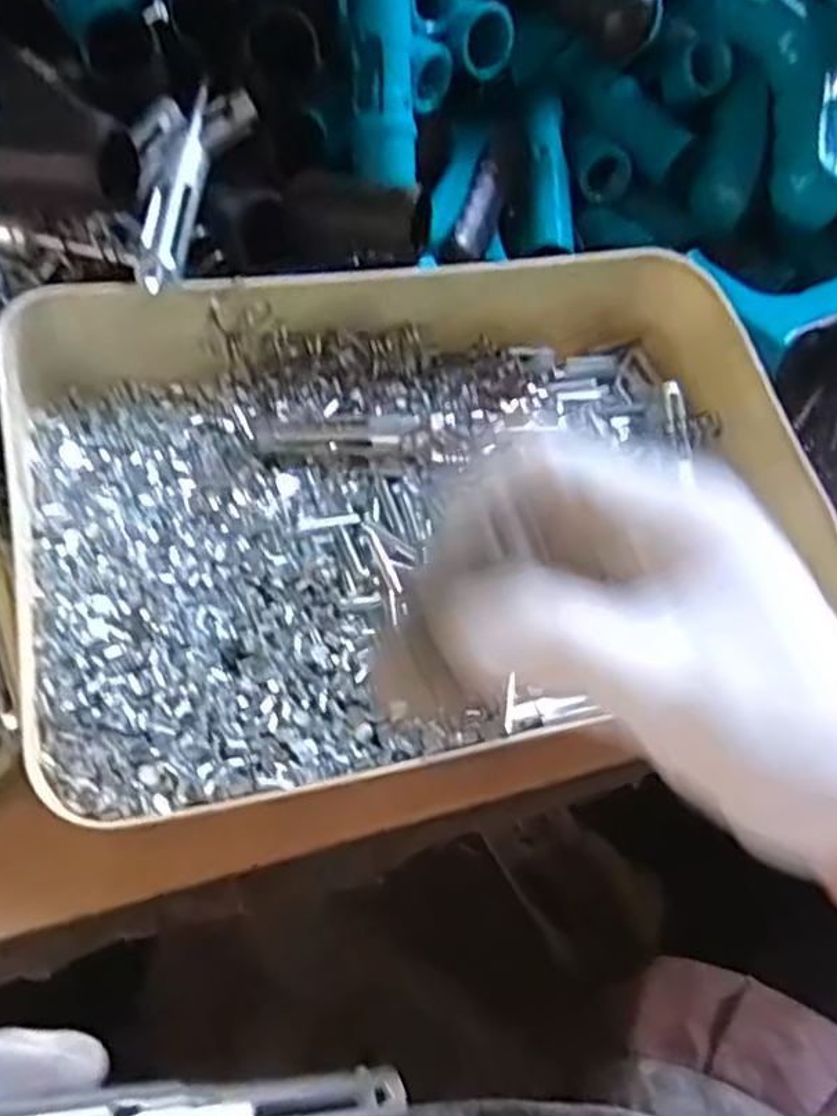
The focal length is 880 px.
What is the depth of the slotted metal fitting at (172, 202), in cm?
37.8
